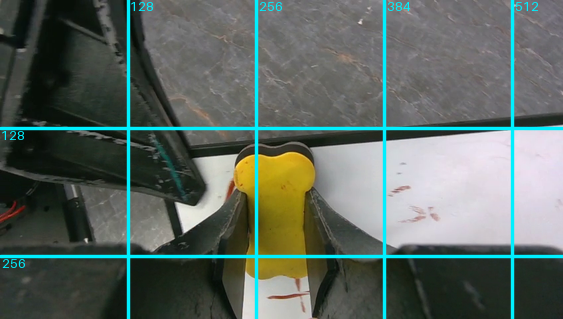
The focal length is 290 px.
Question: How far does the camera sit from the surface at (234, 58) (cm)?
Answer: 34.5 cm.

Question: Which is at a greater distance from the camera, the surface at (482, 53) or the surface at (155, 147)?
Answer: The surface at (482, 53).

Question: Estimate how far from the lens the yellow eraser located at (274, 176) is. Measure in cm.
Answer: 13.0 cm.

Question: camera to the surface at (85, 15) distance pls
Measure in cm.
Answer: 10.5 cm.

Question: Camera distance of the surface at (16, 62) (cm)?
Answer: 9.8 cm.

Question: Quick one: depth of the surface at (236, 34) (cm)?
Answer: 35.6 cm.

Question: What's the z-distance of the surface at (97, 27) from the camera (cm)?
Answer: 10.7 cm.

